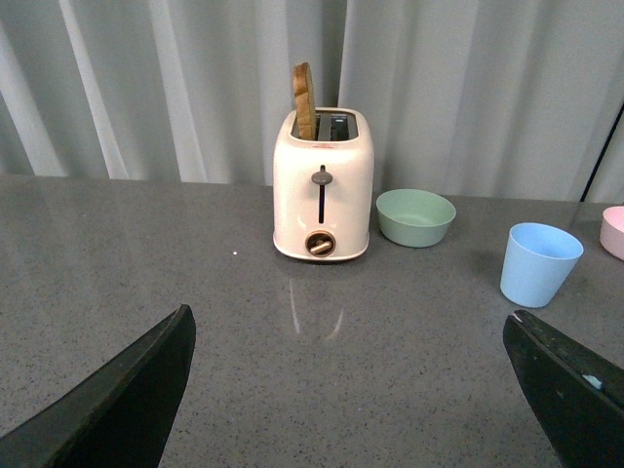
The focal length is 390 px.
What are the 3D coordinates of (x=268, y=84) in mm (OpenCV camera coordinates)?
(-72, -261, 653)

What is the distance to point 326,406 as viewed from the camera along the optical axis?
1.152 ft

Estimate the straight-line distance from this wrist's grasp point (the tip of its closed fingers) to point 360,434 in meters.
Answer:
0.270

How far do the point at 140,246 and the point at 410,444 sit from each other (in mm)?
457

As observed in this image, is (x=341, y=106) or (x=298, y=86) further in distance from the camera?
(x=341, y=106)

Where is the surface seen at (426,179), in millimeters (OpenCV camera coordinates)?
(216, -112, 732)

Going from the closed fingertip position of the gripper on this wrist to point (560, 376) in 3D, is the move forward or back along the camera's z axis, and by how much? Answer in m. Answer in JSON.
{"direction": "back", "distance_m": 0.022}

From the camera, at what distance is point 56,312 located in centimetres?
45.5

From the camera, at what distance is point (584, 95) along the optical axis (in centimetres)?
63.0

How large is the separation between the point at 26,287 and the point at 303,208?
1.216 ft

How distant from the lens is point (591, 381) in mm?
73

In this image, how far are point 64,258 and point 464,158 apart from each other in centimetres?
67.8

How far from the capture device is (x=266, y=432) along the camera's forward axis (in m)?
0.329

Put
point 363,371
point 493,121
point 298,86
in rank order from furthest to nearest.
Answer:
point 493,121 → point 298,86 → point 363,371

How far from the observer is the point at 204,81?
66.2 centimetres

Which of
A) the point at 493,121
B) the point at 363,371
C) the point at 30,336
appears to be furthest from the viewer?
the point at 493,121

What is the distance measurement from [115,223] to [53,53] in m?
0.323

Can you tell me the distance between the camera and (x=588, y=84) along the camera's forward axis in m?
0.621

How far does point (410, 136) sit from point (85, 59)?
57.0 centimetres

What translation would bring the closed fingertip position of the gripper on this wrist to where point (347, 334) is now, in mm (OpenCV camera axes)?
(31, 84, 327)

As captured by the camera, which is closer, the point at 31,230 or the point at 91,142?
the point at 31,230

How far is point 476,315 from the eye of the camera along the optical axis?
0.459m

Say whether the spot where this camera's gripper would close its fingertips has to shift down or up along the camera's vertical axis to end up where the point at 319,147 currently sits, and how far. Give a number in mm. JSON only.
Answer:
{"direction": "up", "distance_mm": 132}

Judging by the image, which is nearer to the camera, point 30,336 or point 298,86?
point 30,336

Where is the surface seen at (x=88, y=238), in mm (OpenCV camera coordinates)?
(-347, -2, 601)

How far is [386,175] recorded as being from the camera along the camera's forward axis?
75.9cm

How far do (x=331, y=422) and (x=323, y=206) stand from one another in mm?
244
